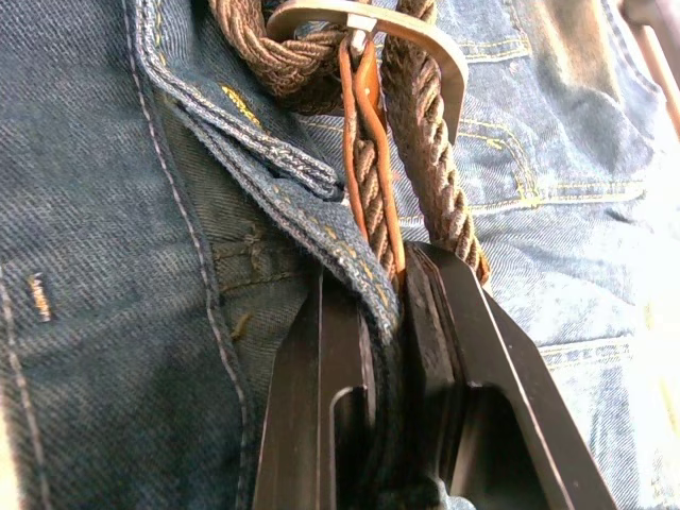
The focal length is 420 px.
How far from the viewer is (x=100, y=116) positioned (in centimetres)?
9.1

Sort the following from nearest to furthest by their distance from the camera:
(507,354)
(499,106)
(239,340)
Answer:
1. (507,354)
2. (239,340)
3. (499,106)

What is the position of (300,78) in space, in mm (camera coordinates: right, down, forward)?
(-9, -39, 94)

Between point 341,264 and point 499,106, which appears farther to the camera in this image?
point 499,106

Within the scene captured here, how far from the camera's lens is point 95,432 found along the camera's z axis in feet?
0.225

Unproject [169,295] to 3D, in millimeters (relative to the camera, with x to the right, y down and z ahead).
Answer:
(-34, 9, 82)

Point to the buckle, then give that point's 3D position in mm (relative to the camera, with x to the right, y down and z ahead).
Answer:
[366,24], at (5, -45, 83)

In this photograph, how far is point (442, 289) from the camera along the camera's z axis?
6.8 centimetres

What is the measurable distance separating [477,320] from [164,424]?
0.188 feet

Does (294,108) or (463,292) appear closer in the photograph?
(463,292)

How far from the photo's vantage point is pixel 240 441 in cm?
8.0

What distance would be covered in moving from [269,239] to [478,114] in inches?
4.53

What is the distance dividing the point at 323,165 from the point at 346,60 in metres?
0.022

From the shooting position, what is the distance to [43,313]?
0.070 metres

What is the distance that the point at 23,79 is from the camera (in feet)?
0.276

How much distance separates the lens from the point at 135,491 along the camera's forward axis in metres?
0.069

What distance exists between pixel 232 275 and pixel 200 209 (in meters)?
0.017

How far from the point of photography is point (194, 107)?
0.267ft
